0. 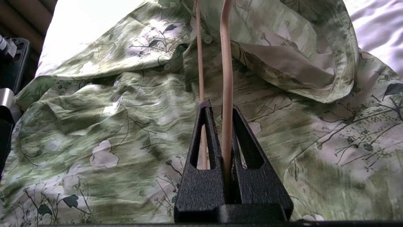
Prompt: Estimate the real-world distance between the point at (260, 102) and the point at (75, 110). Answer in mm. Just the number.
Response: 313

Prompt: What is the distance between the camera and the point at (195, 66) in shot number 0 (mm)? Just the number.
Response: 340

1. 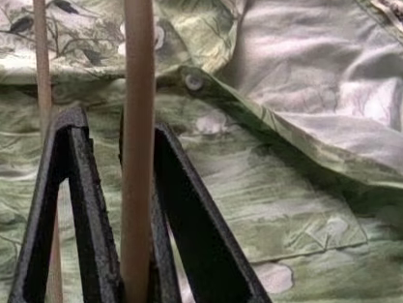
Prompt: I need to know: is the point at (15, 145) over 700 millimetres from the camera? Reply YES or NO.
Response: NO

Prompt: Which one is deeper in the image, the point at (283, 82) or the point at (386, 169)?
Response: point at (283, 82)

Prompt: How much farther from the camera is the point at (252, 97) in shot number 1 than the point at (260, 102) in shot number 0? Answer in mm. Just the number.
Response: 190

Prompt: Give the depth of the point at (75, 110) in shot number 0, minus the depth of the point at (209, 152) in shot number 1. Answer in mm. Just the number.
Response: -88

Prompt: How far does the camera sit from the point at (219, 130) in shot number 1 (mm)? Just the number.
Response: 452

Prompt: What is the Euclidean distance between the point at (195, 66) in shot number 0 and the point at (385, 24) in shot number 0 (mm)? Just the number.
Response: 306

